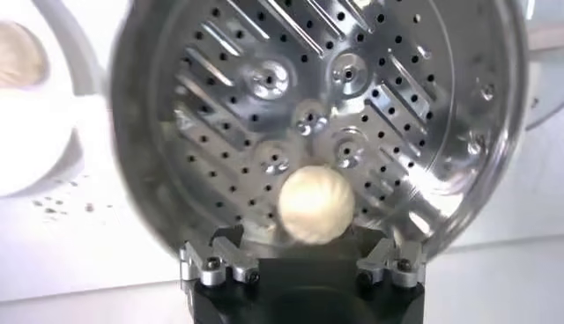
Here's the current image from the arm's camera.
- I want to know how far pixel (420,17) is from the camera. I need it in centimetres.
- about 25.0 centimetres
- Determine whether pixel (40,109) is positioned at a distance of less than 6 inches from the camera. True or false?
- false
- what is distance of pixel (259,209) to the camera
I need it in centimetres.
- about 30.5 centimetres
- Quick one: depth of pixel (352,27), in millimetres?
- about 247 millimetres
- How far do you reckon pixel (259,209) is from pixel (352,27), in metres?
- about 0.192 metres
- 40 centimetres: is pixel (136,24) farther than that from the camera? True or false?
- false
